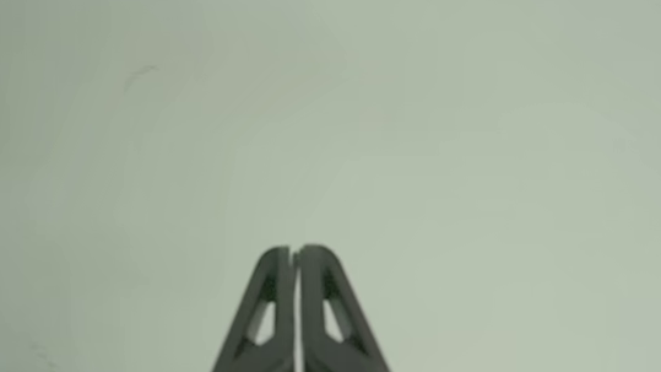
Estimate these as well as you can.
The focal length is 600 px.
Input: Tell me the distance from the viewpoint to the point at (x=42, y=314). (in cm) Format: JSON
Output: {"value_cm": 68.3}
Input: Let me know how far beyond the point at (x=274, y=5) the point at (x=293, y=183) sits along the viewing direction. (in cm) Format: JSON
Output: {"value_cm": 8.4}
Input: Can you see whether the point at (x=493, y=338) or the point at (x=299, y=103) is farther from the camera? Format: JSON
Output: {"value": "point at (x=493, y=338)"}
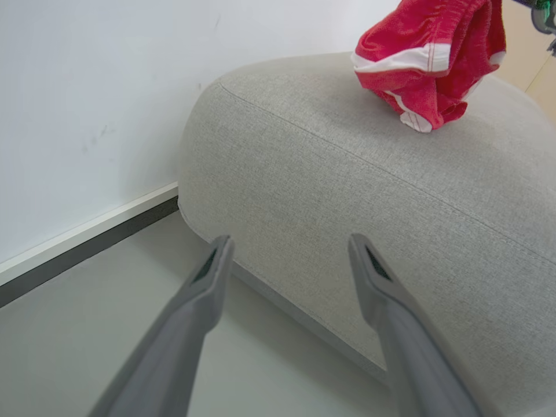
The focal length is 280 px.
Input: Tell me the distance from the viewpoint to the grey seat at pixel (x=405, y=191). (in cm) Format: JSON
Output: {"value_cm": 27.3}
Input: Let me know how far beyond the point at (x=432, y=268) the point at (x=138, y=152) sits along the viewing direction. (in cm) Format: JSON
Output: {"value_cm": 22.5}
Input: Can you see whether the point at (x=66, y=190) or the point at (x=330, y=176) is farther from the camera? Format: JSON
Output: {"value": "point at (x=66, y=190)"}
